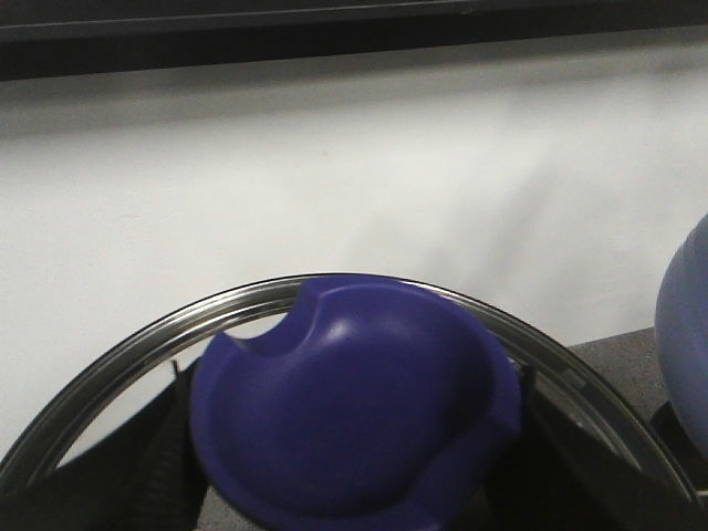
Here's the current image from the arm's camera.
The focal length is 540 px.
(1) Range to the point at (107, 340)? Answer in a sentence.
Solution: In this image, the depth of the point at (107, 340) is roughly 390 mm.
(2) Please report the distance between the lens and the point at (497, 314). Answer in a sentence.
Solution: Looking through the camera, the point at (497, 314) is about 203 mm away.
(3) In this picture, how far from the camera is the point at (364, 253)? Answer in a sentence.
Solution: The camera sees the point at (364, 253) at a depth of 416 mm.
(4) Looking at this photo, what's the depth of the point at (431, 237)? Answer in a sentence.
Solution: The distance from the camera to the point at (431, 237) is 426 mm.
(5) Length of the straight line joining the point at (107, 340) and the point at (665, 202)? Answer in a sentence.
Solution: The 3D distance between the point at (107, 340) and the point at (665, 202) comes to 466 mm.
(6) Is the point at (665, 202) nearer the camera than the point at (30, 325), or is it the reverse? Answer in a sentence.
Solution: Looking at the point at (665, 202) and the point at (30, 325), the camera sits closer to the point at (30, 325).
